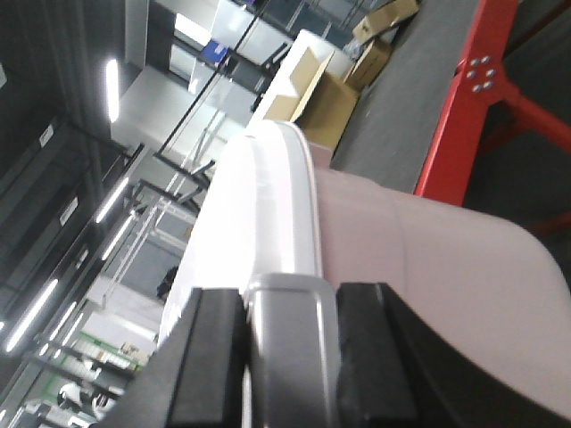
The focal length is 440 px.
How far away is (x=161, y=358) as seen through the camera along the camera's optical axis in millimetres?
83

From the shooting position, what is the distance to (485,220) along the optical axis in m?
0.233

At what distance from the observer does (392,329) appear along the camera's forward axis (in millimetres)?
89

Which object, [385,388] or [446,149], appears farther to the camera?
[446,149]

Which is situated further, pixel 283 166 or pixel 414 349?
pixel 283 166

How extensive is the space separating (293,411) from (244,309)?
2.5 centimetres

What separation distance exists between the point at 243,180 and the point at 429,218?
0.297 ft

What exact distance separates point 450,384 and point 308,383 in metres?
0.030

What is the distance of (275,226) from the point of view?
15.6 centimetres

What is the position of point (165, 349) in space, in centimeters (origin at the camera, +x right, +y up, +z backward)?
(-2.3, -2.9, -8.6)

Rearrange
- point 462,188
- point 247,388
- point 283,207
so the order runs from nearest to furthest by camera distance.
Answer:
point 247,388 < point 283,207 < point 462,188

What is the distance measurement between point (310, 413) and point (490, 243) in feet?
0.534

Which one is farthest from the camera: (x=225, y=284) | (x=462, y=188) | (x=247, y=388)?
(x=462, y=188)

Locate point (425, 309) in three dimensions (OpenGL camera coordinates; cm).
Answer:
(5.7, -4.5, -17.9)

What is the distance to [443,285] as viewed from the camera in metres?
0.190

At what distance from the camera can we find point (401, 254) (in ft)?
0.607

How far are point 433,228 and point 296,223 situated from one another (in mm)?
81

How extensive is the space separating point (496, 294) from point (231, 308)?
0.479ft

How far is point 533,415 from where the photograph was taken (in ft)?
0.214

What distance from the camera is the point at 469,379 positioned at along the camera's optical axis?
0.241ft

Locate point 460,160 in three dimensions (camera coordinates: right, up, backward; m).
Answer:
(0.358, 0.079, -0.904)

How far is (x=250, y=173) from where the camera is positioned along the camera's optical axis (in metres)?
0.193

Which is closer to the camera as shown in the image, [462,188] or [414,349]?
[414,349]
